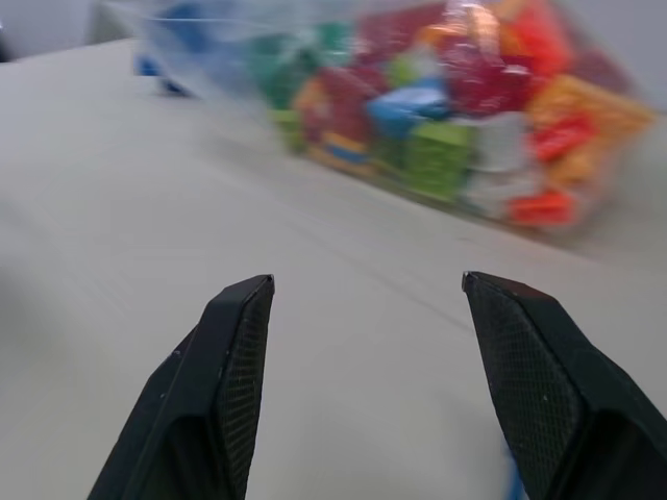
The camera sees pixel column 437, row 156 at a depth of 10.3 inches.
For pixel column 454, row 65 versus pixel column 223, row 384, the deeper object is pixel column 454, row 65.
From the viewpoint of this photo, pixel column 554, row 381 is 2.5 inches away.
